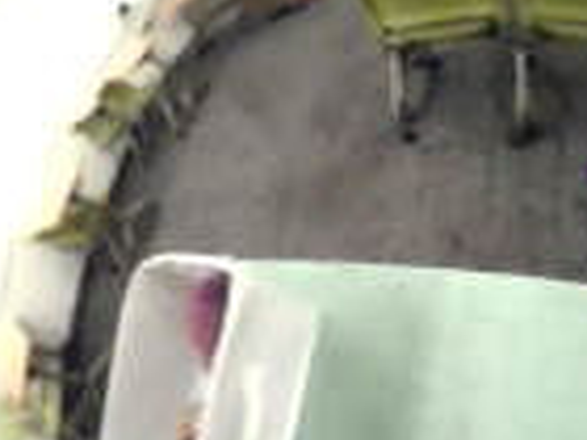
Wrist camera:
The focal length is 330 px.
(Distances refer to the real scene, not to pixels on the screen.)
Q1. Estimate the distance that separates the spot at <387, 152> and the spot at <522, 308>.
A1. 1221 millimeters

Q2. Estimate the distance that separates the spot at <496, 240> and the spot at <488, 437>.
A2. 946 millimeters

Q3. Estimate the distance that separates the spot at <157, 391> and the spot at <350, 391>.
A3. 313 millimeters

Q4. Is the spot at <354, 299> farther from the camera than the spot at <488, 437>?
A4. Yes

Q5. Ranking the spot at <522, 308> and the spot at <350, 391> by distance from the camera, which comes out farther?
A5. The spot at <350, 391>

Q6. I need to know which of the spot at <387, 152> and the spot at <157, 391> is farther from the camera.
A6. The spot at <387, 152>

